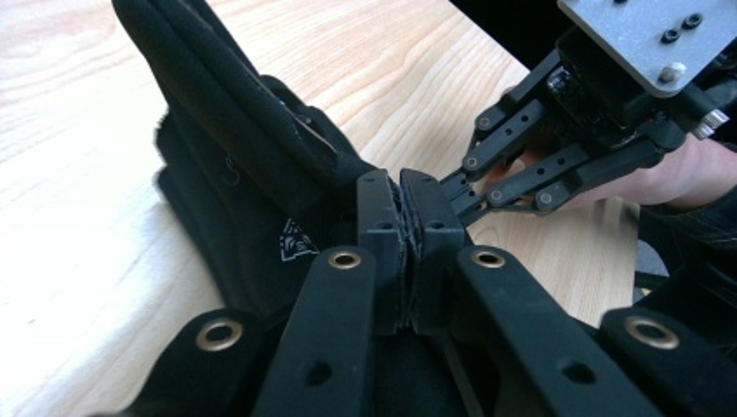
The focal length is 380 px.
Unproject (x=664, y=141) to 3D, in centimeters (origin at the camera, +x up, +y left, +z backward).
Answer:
(2.9, -12.7, -16.1)

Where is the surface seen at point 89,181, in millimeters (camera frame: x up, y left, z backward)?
(11, 117, -156)

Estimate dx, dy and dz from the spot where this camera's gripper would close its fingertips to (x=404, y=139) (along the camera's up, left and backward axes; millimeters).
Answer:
(48, -14, -140)

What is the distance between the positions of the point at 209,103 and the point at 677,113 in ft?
0.572

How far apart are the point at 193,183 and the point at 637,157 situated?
0.192 metres

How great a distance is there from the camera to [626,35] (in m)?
0.132

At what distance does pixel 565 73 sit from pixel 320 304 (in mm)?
175

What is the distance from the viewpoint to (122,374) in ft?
0.429

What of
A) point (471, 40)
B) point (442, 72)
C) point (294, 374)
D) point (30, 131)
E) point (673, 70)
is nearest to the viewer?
point (294, 374)

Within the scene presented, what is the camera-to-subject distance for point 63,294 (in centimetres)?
13.5

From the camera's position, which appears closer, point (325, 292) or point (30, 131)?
point (325, 292)

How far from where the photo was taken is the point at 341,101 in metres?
0.244

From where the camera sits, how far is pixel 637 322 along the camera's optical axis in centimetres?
6.0

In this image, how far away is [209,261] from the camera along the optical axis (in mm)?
159

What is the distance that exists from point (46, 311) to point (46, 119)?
3.35 inches

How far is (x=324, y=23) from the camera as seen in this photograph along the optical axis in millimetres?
276

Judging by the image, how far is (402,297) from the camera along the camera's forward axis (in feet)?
0.292

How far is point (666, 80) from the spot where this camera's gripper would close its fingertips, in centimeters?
10.3

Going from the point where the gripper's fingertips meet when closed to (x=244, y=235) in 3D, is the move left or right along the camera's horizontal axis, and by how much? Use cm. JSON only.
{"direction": "left", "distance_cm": 5.7}

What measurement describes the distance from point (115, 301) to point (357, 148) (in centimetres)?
14.4

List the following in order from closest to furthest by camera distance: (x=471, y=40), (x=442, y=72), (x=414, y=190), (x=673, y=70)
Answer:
(x=414, y=190) → (x=673, y=70) → (x=442, y=72) → (x=471, y=40)

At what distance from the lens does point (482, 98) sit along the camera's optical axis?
12.61 inches

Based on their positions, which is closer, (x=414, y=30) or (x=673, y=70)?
(x=673, y=70)

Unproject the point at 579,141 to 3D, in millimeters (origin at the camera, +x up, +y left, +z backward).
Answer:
(32, -99, -176)

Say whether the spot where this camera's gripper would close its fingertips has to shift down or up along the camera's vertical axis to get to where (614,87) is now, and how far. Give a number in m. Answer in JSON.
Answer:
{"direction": "up", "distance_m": 0.051}

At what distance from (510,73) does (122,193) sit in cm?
33.9

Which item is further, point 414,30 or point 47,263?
point 414,30
